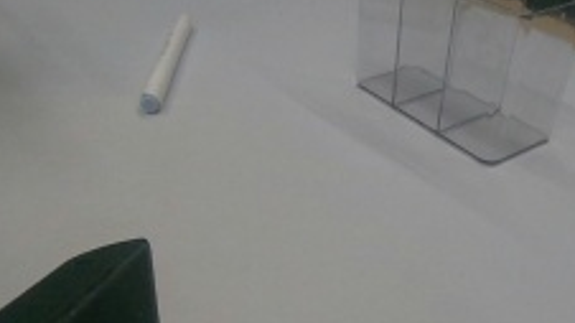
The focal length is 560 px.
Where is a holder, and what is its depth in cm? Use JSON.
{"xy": [474, 1], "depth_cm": 27.5}
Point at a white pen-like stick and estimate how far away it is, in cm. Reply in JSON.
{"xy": [153, 97], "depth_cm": 33.6}
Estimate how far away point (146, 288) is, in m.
0.08
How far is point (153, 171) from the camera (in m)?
0.29
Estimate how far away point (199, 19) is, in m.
0.47
